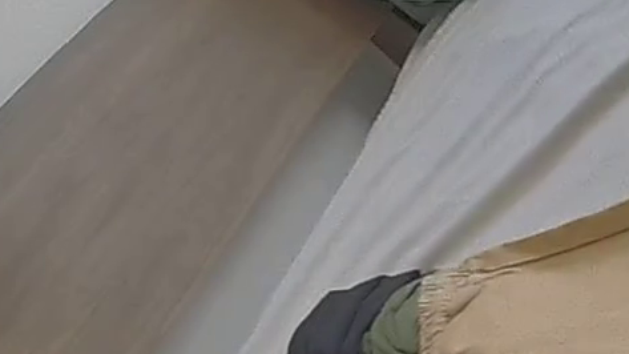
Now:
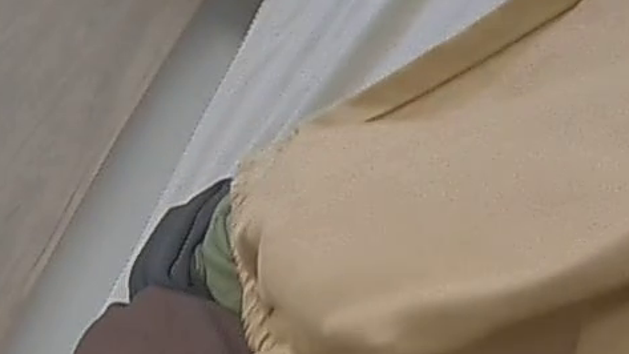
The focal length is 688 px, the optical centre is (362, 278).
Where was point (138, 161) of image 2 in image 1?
[268, 227]
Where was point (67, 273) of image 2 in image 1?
[198, 318]
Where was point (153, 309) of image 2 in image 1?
out of view
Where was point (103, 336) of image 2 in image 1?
out of view
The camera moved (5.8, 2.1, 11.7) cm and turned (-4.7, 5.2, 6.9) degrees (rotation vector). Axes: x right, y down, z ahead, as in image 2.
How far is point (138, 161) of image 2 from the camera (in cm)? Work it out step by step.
Same point in image 1: (268, 227)
Lens distortion: too large to triangulate
Depth ≈ 97.0 cm
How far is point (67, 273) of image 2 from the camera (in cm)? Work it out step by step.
Same point in image 1: (198, 318)
Lens distortion: too large to triangulate
Depth ≈ 87.1 cm
